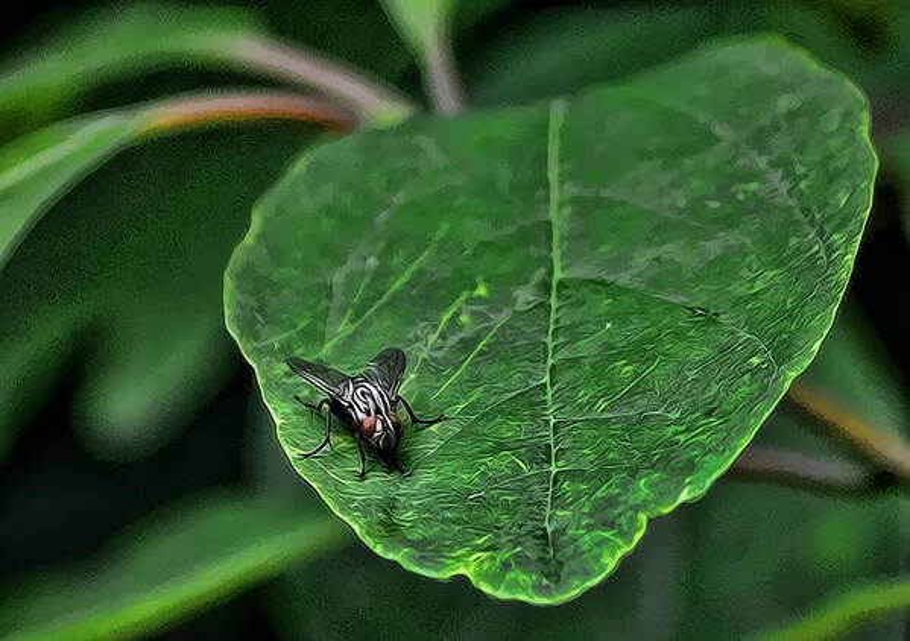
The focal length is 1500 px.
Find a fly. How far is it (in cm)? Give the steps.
Position in the image: (362, 404)
Edges: (290, 357), (406, 473)
Apparent size = sqrt((406 - 290)^2 + (473 - 357)^2) = 164 px
Real size ≈ 1.1 cm
Depth = focal length * real size / apparent size = 1500 * 1.1 / 164 = 10.1 cm
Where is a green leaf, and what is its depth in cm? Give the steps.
Position in the image: (562, 304)
Edges: (284, 445), (868, 145)
Apparent size = sqrt((868 - 284)^2 + (445 - 145)^2) = 657 px
Real size ≈ 4.4 cm
Depth = focal length * real size / apparent size = 1500 * 4.4 / 657 = 10.0 cm
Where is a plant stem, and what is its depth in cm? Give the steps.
Position in the image: (240, 111)
Edges: (142, 114), (351, 113)
Apparent size = sqrt((351 - 142)^2 + (114 - 113)^2) = 209 px
Real size ≈ 2.0 cm
Depth = focal length * real size / apparent size = 1500 * 2.0 / 209 = 14.4 cm
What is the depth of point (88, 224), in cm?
16.2
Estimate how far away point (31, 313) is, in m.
0.160
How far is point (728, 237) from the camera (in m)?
0.101
